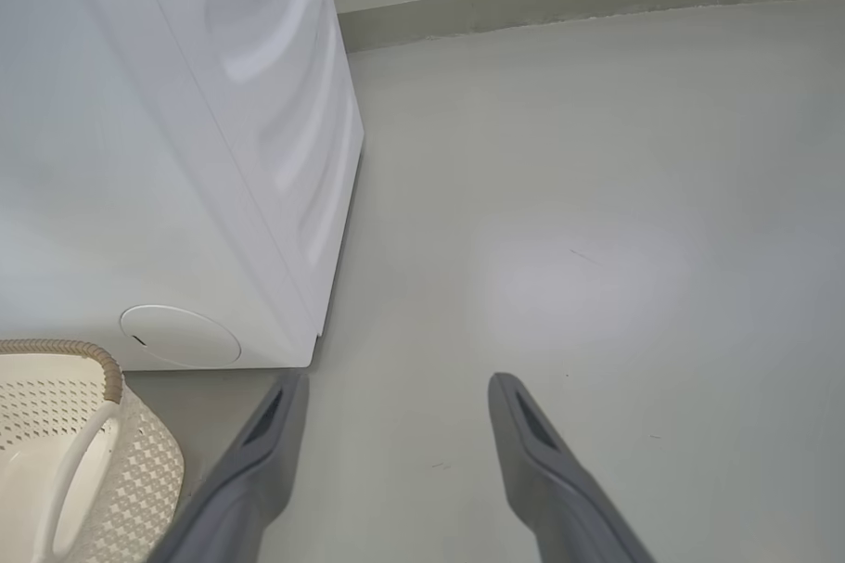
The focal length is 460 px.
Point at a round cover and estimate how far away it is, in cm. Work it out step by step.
Pixel: (181, 336)
Opposite edges: (118, 319), (240, 355)
Span in pixels = sqrt((240 - 118)^2 + (355 - 319)^2) = 127 px
Physical span: about 10.8 cm
Distance = focal length * physical span / span in pixels = 460 * 10.8 / 127 = 39.1 cm
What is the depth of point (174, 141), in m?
0.247
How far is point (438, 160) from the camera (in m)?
0.617
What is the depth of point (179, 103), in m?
0.250
